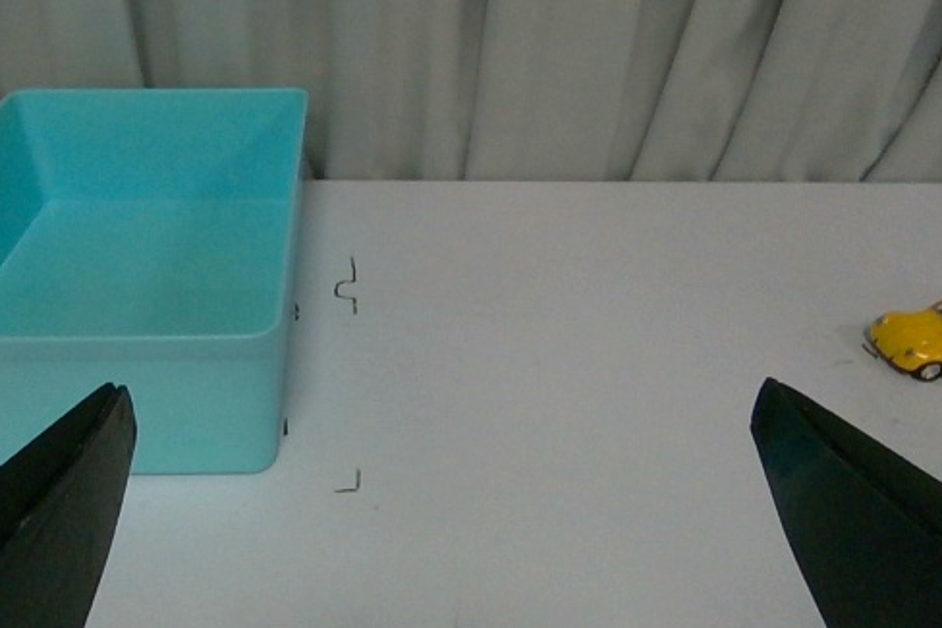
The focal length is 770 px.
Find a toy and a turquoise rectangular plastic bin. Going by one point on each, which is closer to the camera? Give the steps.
Toy: at (931, 342), depth: about 46.1 cm
Turquoise rectangular plastic bin: at (103, 234), depth: about 60.3 cm
Comparison: 46.1 < 60.3
Closer to the camera: toy
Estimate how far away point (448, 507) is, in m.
0.40
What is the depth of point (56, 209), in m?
0.64
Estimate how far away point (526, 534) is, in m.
0.38
